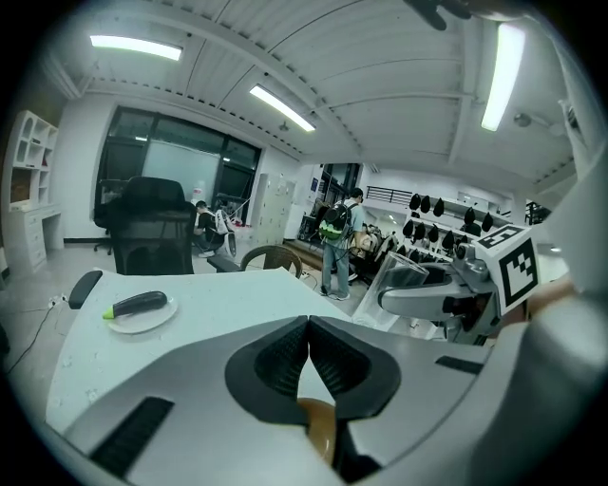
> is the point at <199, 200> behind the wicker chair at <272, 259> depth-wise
Yes
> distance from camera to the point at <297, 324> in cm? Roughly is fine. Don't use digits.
Nine centimetres
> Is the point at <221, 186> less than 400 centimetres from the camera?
Yes
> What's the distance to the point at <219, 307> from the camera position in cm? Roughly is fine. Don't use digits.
Thirty-three centimetres
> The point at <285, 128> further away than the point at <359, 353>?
Yes
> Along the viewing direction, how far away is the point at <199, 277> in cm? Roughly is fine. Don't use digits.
Forty-two centimetres
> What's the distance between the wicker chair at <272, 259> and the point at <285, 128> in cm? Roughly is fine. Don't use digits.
Two hundred thirty-two centimetres
